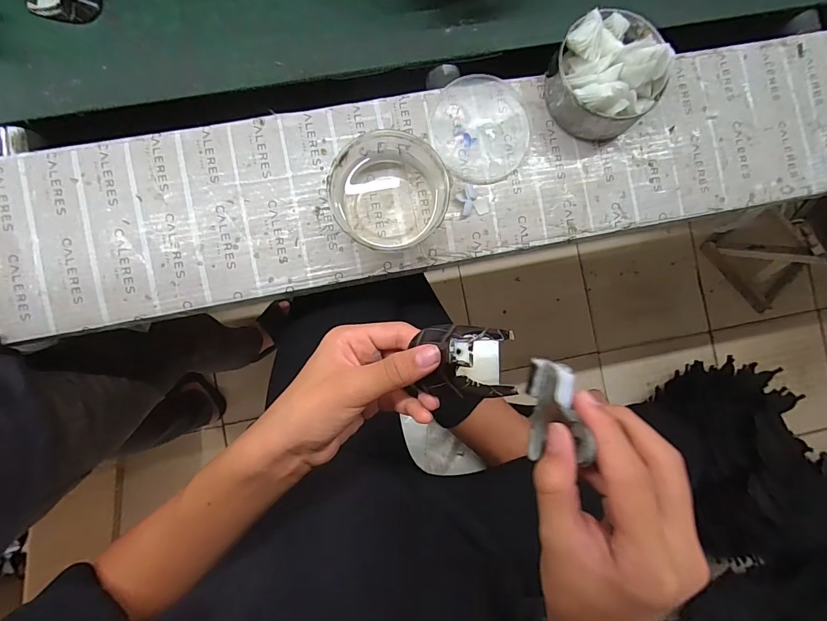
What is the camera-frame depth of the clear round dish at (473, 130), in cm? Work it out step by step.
Edge pixels: (479, 74), (479, 185)
Actual size across the view ≈ 12.7 cm
Size in pixels = 185 - 74 = 111 px
Focal length ≈ 410 px
Depth = focal length * actual size / size in pixels = 410 * 12.7 / 111 = 46.9 cm
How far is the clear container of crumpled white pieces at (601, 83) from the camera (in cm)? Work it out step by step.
Edge pixels: (608, 8), (608, 141)
Actual size across the view ≈ 14.4 cm
Size in pixels = 141 - 8 = 133 px
Depth = focal length * actual size / size in pixels = 410 * 14.4 / 133 = 44.4 cm
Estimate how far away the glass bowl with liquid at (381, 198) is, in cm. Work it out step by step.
Edge pixels: (326, 188), (451, 188)
Actual size across the view ≈ 12.9 cm
Size in pixels = 451 - 326 = 125 px
Depth = focal length * actual size / size in pixels = 410 * 12.9 / 125 = 42.3 cm
